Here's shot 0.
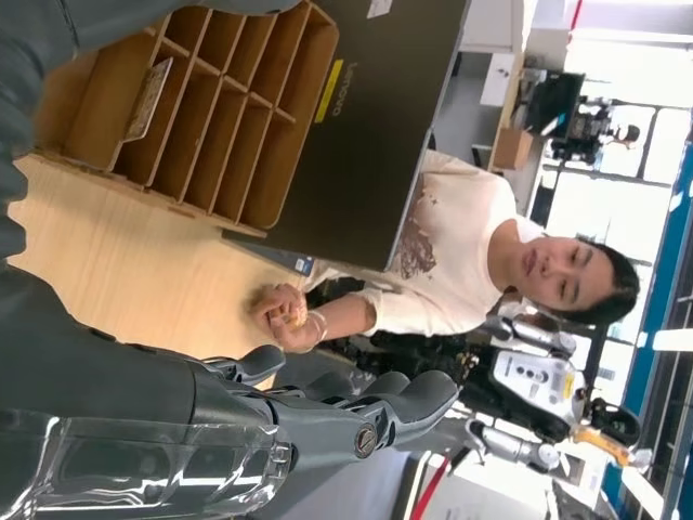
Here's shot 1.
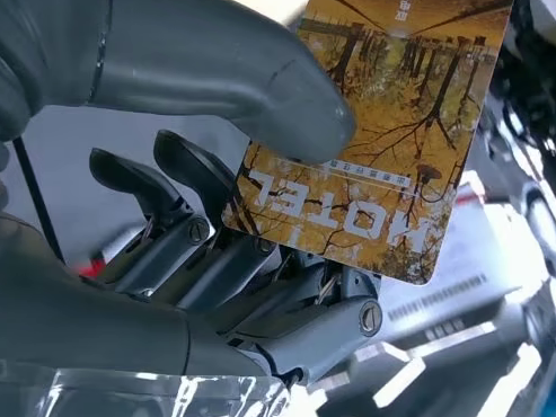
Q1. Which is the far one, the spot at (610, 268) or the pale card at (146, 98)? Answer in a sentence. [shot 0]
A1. The spot at (610, 268) lies farther out.

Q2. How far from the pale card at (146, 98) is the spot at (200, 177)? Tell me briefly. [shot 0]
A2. Best guess: 7.5 cm.

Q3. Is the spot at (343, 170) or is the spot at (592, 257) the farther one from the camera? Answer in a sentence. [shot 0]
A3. The spot at (592, 257) lies farther out.

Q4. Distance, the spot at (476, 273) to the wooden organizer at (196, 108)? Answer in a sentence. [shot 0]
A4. That's roughly 79.8 cm.

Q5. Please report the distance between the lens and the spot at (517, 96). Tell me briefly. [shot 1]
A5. About 179.6 cm.

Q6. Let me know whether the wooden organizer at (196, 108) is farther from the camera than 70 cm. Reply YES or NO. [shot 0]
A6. NO

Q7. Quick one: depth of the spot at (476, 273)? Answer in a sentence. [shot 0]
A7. It's 102.5 cm away.

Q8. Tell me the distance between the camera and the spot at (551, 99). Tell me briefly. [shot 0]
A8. Close to 294.8 cm.

